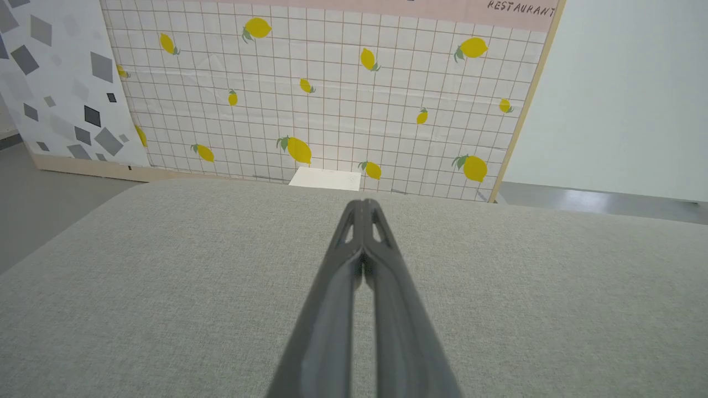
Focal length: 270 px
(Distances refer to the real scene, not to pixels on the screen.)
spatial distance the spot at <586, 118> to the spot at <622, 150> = 23 centimetres
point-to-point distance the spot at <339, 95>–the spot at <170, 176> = 73 centimetres
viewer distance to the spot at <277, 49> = 78 centimetres
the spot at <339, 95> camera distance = 83 centimetres
